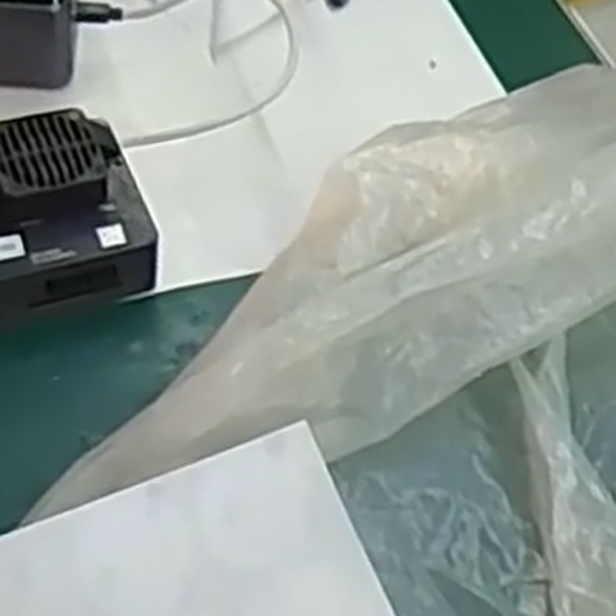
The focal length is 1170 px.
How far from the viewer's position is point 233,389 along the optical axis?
41.6 centimetres

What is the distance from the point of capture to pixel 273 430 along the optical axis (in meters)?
0.424

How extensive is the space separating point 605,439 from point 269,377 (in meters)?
0.140

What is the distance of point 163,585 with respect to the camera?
397 mm

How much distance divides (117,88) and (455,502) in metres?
0.255

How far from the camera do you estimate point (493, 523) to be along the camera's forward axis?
1.421 feet

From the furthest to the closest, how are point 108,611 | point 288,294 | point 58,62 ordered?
point 58,62
point 288,294
point 108,611

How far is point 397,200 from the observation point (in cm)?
45.4

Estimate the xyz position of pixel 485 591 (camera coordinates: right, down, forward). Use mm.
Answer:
(63, 100, 418)

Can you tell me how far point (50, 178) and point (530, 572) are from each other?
233mm

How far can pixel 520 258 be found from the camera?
44.6 cm

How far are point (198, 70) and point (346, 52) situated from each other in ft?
0.255

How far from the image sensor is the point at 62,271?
0.448 metres

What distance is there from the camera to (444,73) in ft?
1.935

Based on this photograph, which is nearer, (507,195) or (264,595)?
(264,595)

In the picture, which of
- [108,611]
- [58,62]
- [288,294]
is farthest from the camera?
[58,62]

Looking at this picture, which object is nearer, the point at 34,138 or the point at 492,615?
the point at 492,615

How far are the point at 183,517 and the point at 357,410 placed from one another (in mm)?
75

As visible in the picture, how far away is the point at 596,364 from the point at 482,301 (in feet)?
0.211

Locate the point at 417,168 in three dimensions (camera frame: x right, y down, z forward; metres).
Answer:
(0.043, -0.055, 0.461)

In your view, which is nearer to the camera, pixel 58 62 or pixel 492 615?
pixel 492 615

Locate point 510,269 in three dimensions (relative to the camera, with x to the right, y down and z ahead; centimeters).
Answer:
(7.7, -1.5, 44.5)

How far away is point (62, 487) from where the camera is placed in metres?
0.402
